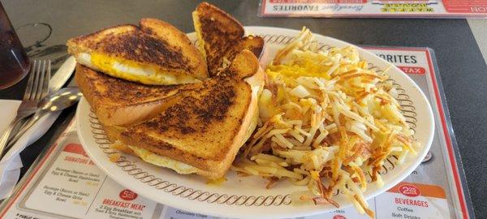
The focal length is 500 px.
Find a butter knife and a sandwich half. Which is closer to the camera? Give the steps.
Butter knife: pixel (53, 88), depth ≈ 44.6 cm
Sandwich half: pixel (202, 123), depth ≈ 36.0 cm
Comparison: 36.0 < 44.6
Answer: sandwich half
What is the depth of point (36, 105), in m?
0.421
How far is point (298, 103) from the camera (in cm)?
36.2
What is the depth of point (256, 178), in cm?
34.7
